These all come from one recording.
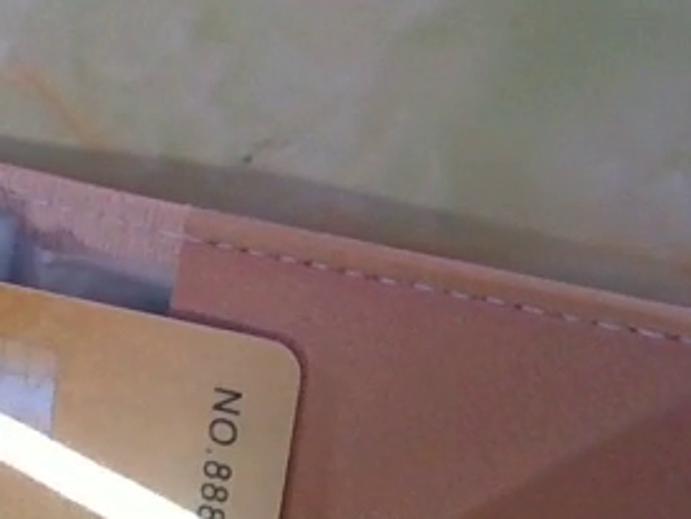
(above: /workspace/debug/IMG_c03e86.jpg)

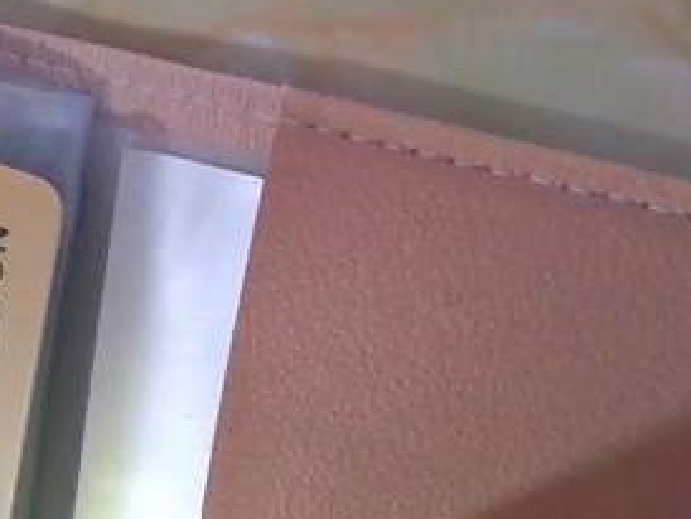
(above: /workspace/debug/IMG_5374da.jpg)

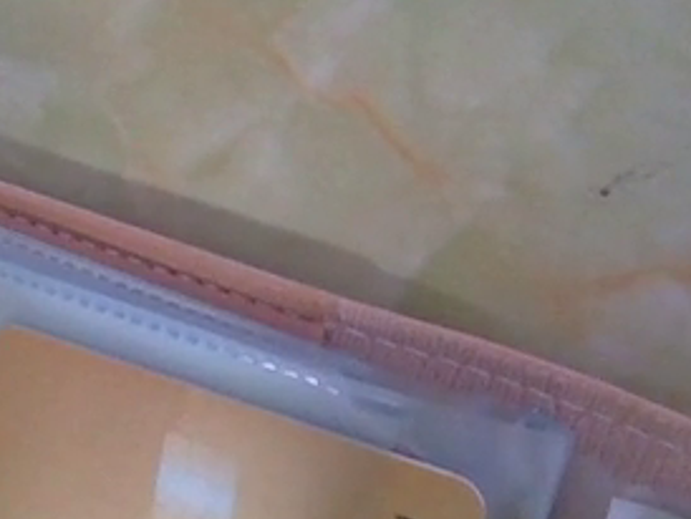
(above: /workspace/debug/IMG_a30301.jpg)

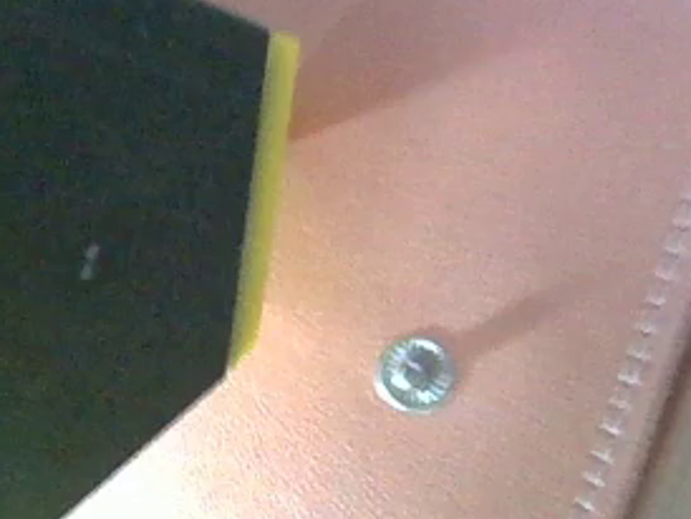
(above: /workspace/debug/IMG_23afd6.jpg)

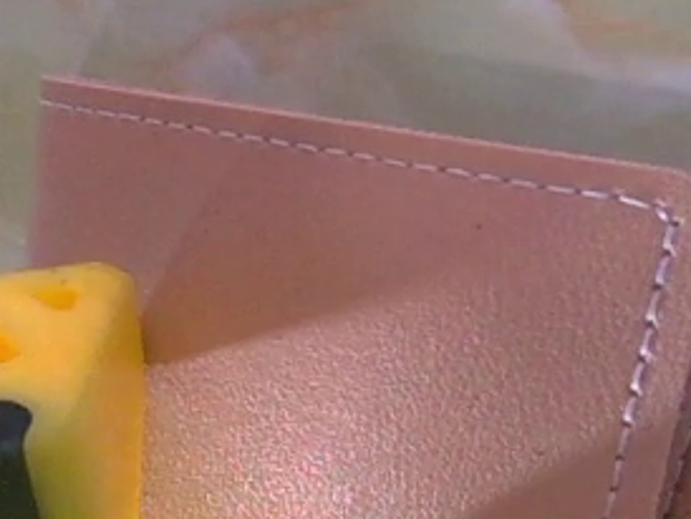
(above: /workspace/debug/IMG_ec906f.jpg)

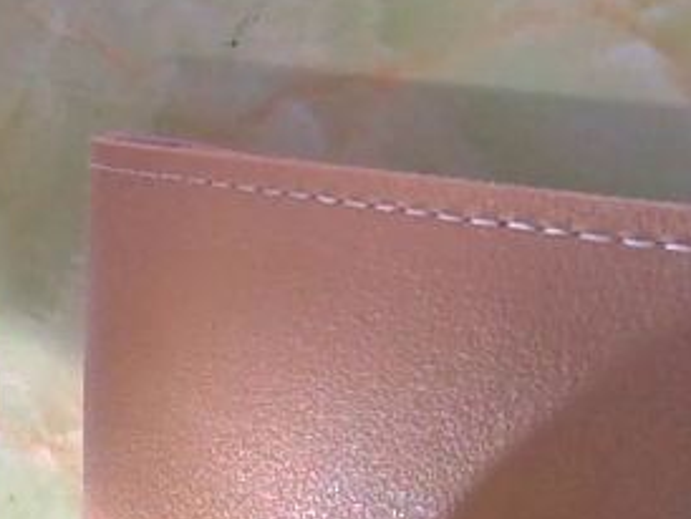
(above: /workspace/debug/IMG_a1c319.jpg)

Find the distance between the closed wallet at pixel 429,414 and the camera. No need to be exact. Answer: About 3 inches
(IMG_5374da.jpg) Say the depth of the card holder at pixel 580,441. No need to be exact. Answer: About 3 inches
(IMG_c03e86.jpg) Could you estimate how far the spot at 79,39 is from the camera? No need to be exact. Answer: About 4 inches
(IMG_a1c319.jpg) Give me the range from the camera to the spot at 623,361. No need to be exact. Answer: About 3 inches
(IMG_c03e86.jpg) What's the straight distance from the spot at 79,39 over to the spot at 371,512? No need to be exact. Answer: About 2 inches
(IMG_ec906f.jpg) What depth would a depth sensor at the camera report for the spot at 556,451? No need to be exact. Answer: About 3 inches
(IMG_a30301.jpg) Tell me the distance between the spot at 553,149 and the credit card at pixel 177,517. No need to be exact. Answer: About 2 inches
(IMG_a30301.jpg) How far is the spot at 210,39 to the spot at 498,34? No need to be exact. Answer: About 1 inch
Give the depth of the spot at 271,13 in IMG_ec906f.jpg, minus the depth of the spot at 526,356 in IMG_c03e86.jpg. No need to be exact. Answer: 1 inch
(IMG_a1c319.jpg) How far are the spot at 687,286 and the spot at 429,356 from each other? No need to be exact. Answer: About 1 inch
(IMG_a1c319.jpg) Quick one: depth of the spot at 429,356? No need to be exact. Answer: About 3 inches
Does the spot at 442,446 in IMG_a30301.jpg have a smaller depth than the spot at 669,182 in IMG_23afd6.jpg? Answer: Yes
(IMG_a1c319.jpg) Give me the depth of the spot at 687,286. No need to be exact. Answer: About 3 inches
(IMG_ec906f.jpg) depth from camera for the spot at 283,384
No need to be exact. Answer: About 4 inches
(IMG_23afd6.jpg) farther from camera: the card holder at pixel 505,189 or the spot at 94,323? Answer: The card holder at pixel 505,189
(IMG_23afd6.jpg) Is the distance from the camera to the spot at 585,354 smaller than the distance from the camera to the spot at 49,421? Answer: No
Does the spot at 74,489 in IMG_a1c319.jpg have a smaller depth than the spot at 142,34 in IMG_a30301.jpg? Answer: No
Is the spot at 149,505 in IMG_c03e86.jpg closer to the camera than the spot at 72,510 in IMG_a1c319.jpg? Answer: Yes
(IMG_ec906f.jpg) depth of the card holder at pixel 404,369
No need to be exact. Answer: About 4 inches
